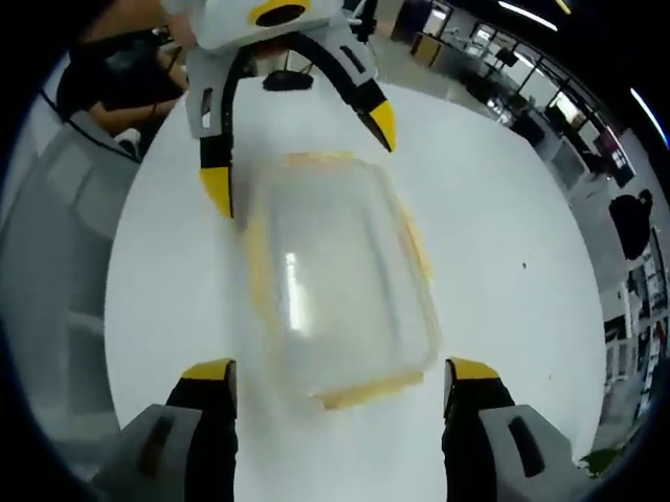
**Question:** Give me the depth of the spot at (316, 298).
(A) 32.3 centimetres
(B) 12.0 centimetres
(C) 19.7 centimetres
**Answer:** C

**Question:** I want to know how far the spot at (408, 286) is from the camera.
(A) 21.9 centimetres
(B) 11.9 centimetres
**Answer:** A

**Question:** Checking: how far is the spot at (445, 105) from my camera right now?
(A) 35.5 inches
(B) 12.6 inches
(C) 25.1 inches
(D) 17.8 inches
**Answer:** D

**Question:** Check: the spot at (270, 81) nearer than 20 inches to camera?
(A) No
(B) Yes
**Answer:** B

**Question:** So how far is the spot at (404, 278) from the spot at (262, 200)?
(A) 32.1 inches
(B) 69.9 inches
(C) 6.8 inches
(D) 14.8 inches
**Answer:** C

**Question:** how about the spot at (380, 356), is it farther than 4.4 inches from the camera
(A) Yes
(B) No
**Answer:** A

